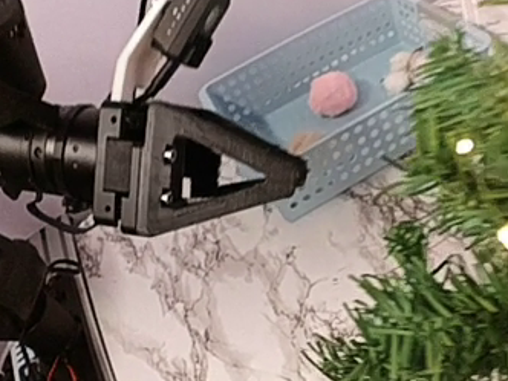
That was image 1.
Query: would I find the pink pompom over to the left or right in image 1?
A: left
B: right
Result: B
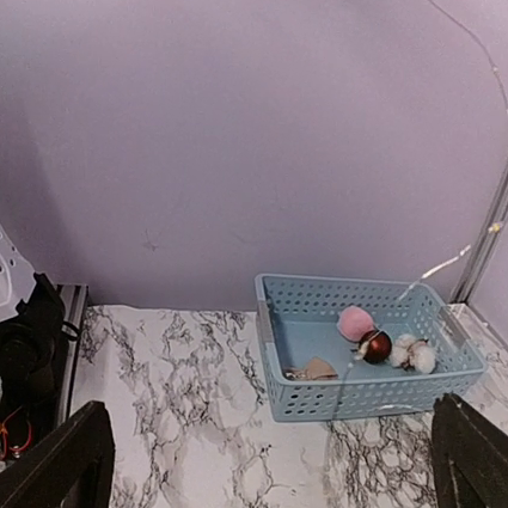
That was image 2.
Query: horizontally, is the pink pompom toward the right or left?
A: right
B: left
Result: A
